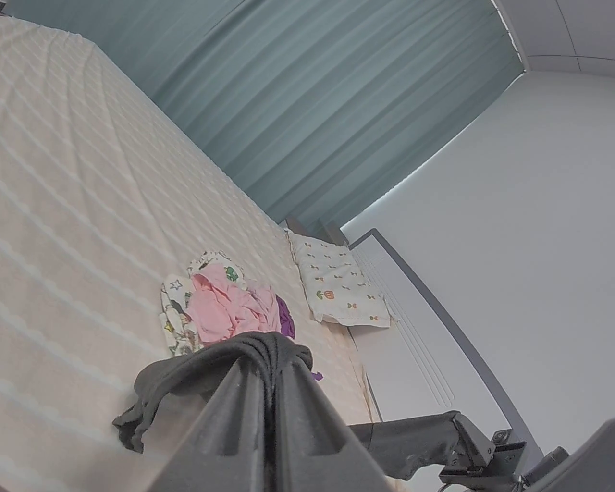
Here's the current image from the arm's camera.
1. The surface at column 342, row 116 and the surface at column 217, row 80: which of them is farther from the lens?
the surface at column 342, row 116
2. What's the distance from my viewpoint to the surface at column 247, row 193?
1.70 m
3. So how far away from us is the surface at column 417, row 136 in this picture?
1.72 m
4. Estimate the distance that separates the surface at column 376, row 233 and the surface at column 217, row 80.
1.41 m
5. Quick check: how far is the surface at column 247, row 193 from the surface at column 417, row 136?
1.34 m
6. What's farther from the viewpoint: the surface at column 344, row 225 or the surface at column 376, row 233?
the surface at column 344, row 225
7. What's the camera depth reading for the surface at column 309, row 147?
1.63 m
